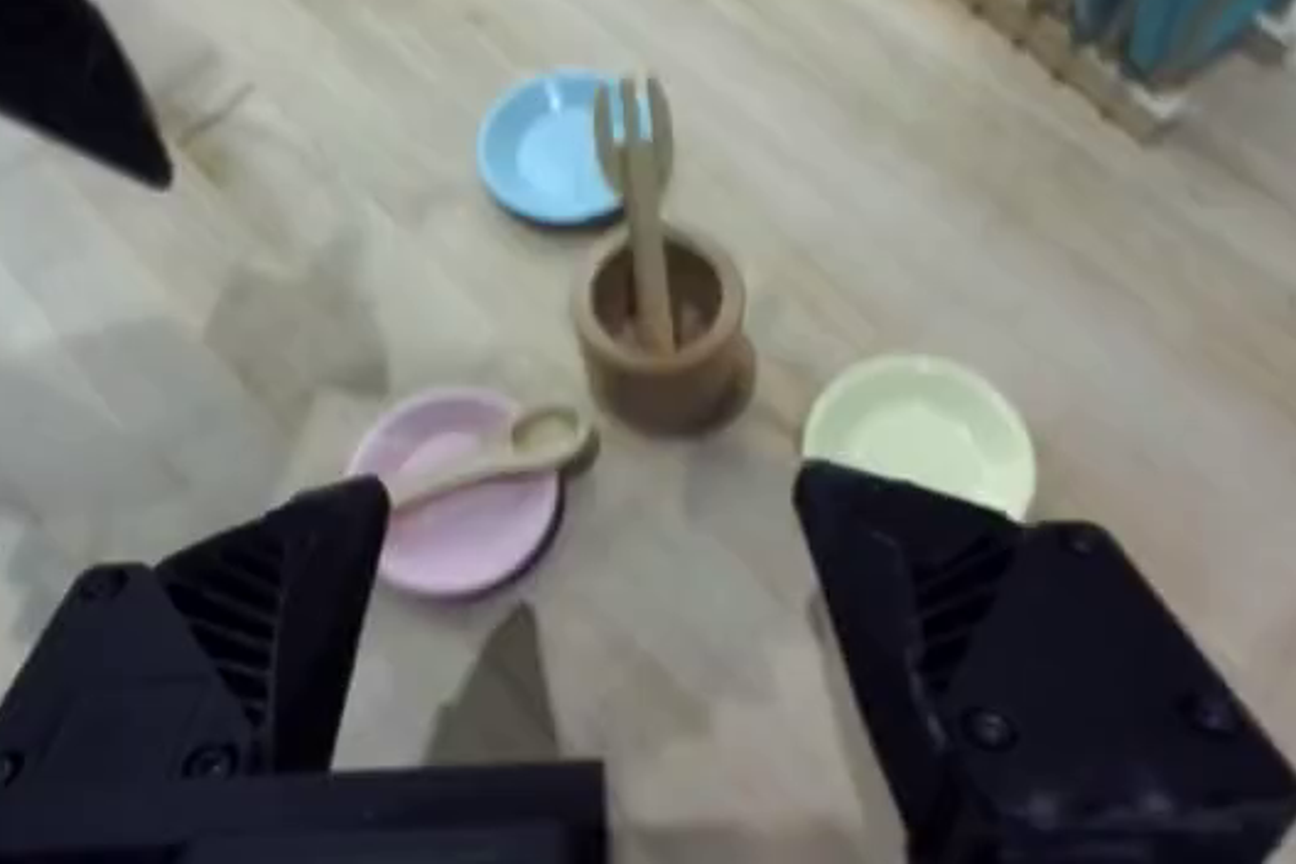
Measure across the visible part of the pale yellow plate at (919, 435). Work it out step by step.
Real span ≈ 7.5 cm
Edge pixels: (822, 393), (1035, 454)
Span in the image = √((1035 − 822)² + (454 − 393)²) = 222 px
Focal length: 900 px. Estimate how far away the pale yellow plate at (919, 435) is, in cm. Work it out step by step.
Depth = focal length × real span ÷ span in the image = 900 × 7.5 ÷ 222 = 30.4 cm
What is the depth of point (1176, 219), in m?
0.355
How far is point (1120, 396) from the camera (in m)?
0.330
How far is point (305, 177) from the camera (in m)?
0.400
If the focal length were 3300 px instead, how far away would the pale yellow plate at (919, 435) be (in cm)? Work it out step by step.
Depth = focal length × real span ÷ span in the image = 3300 × 7.5 ÷ 222 = 111.5 cm
